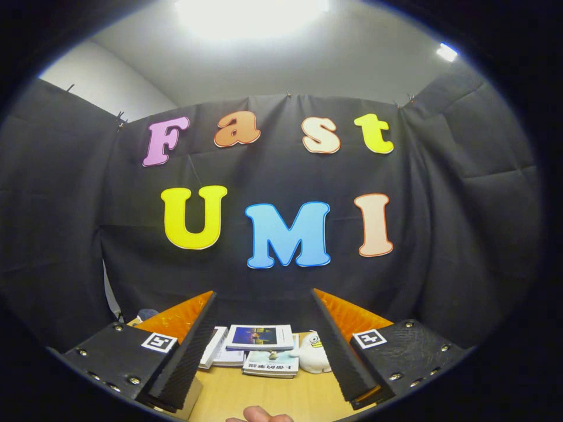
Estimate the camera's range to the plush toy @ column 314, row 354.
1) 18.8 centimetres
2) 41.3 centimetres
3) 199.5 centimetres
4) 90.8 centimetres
2
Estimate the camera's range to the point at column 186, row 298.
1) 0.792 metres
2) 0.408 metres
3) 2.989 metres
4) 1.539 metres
1
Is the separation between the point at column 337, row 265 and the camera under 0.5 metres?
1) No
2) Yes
1
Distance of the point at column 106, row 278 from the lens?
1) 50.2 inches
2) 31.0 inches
2
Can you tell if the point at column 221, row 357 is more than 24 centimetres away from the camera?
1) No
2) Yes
2
